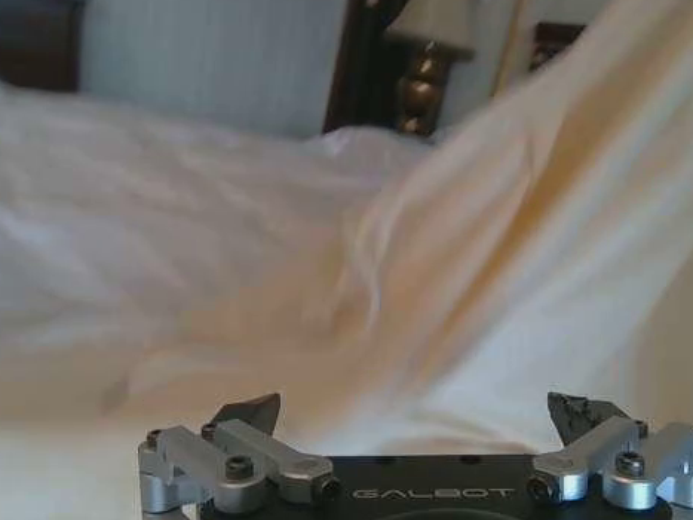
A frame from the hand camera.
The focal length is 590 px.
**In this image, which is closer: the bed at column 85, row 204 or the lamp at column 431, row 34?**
the bed

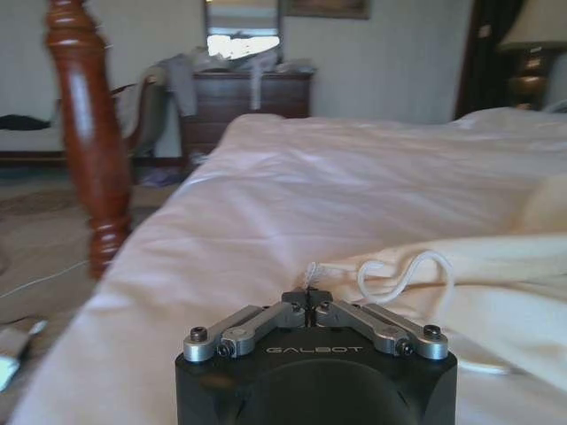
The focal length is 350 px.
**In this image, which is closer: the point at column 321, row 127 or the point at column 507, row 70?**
the point at column 321, row 127

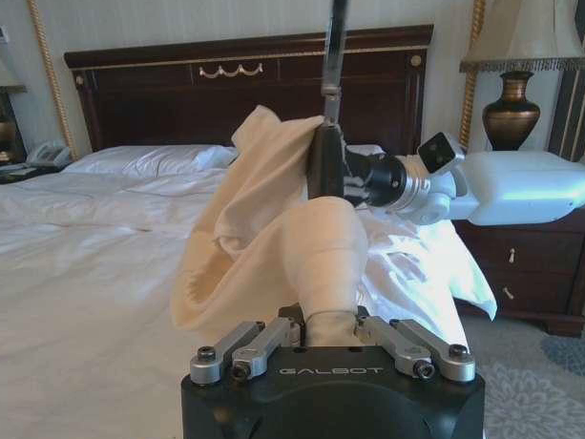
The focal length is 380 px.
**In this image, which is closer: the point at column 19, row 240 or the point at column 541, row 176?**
the point at column 541, row 176

